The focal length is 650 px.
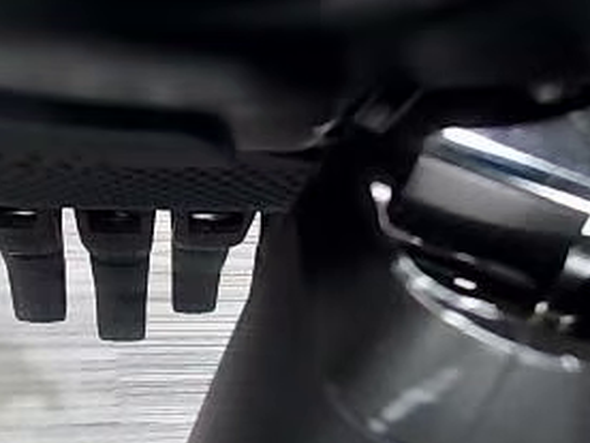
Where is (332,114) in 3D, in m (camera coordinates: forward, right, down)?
(0.066, 0.003, -0.010)

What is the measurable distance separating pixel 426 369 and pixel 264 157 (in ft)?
0.089

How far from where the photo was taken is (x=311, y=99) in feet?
0.211

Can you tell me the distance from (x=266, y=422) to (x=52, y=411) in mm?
535

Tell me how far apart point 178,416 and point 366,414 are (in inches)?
22.06

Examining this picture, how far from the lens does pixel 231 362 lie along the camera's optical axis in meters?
0.079

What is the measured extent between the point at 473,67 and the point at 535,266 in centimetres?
2.0

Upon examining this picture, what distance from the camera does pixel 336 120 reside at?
0.220ft

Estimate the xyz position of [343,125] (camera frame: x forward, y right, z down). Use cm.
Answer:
(6.8, 0.4, -0.9)

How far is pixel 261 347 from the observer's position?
0.238ft

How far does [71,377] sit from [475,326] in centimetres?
55.7

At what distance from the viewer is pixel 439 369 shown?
62 millimetres

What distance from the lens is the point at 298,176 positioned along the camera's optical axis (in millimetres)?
76

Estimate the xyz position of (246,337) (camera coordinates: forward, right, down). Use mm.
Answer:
(76, -6, 14)

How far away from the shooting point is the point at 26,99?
0.197 feet

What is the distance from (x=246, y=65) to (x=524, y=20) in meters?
0.022

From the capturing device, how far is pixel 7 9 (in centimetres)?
5.3

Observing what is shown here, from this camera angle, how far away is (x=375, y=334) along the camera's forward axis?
6.3cm
